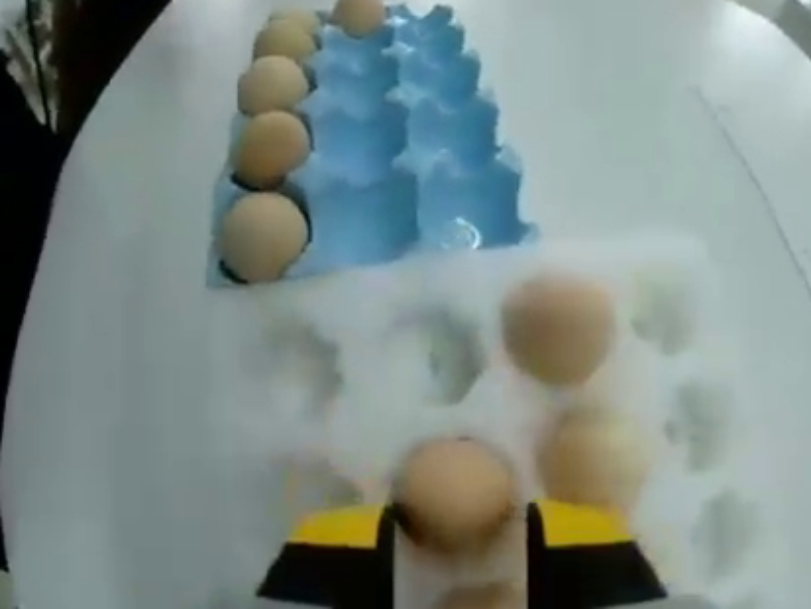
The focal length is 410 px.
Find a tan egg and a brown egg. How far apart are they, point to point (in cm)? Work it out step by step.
Tan egg: pixel (273, 83), depth ≈ 17.2 cm
Brown egg: pixel (558, 317), depth ≈ 13.7 cm
Difference in the image plane ≈ 17.4 cm
Depth difference = 17.2 - 13.7 = 3.5 cm
Total distance = sqrt(difference in the image plane^2 + depth difference^2) = sqrt(17.4^2 + 3.5^2) = 17.7 cm
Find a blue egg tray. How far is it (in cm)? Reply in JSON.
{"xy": [409, 171], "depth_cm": 17.3}
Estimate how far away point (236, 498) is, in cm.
11.7
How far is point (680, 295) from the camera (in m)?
0.171
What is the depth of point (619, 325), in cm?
15.7
